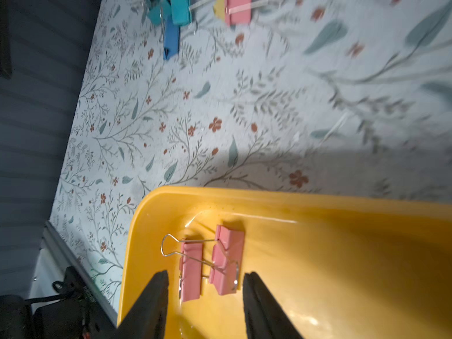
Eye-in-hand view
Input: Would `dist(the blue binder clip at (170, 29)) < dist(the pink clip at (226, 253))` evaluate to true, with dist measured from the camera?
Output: No
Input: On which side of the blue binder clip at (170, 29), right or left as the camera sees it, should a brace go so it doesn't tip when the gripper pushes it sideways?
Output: Left
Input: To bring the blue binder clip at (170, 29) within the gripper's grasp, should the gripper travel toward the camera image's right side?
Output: No
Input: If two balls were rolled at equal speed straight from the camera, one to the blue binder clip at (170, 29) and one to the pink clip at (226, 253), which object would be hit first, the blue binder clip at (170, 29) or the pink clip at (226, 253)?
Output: The pink clip
